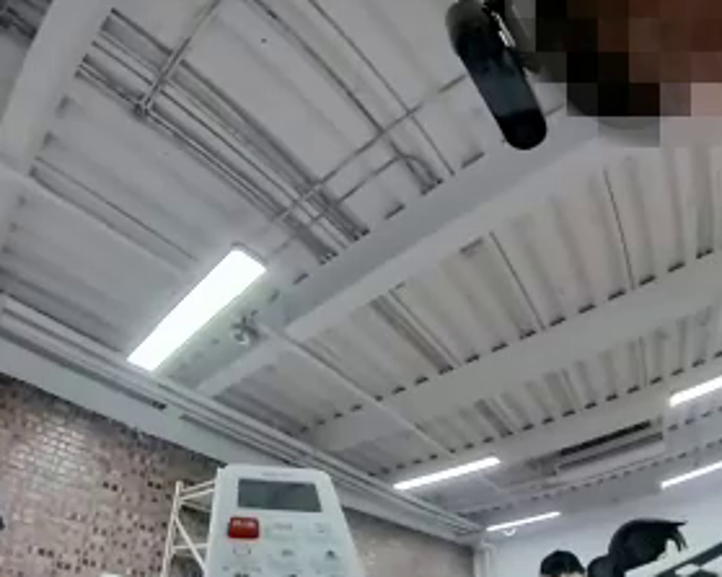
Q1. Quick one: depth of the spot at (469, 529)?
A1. I'd say 5.48m.

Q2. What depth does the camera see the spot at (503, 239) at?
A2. Roughly 2.53m from the viewpoint.

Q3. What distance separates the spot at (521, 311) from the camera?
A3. That's 3.00m.

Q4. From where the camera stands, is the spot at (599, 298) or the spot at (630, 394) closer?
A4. Closer: the spot at (599, 298)

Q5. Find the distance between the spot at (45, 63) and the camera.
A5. 1.30m or so.

